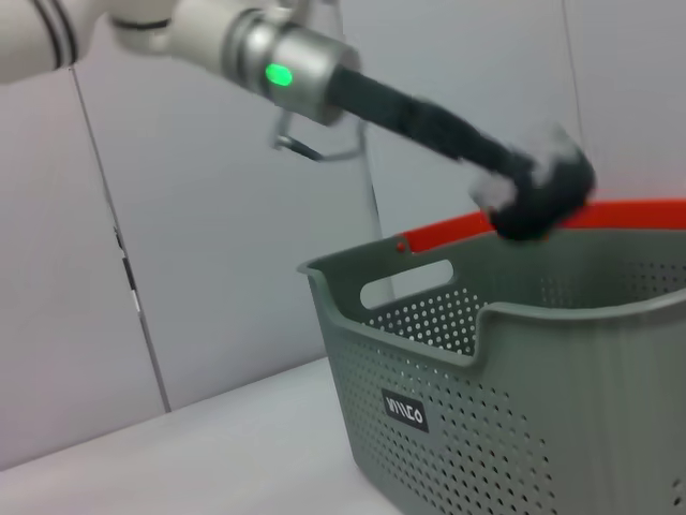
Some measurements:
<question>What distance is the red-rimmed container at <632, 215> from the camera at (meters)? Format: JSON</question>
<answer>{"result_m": 0.563}</answer>
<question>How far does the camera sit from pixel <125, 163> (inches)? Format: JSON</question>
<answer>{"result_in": 32.6}</answer>
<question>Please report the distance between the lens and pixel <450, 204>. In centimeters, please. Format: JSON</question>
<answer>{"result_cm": 82.6}</answer>
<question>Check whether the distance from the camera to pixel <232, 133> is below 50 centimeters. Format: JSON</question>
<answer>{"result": false}</answer>
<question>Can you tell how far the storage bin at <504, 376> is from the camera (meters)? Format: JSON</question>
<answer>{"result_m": 0.352}</answer>
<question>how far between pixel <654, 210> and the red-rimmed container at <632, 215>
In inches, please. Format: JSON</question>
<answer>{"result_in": 0.8}</answer>
